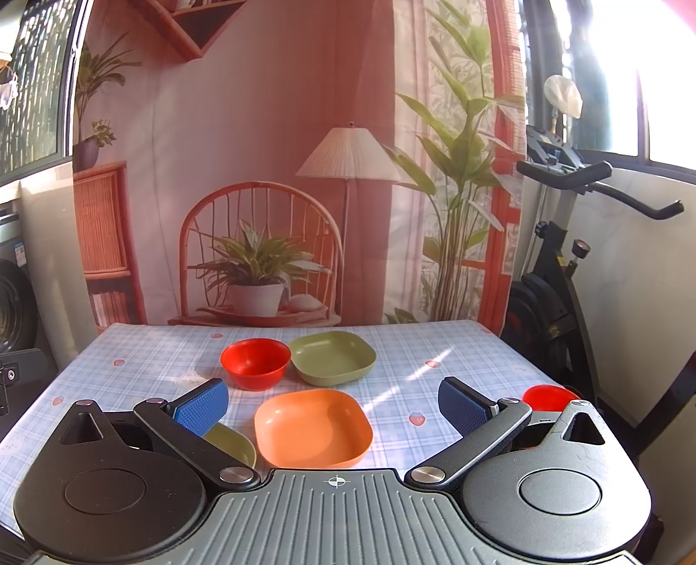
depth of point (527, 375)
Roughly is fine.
54cm.

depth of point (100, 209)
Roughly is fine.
67cm.

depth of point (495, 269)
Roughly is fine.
85cm.

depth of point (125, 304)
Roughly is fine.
78cm.

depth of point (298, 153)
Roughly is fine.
69cm.

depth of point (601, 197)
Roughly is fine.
81cm.

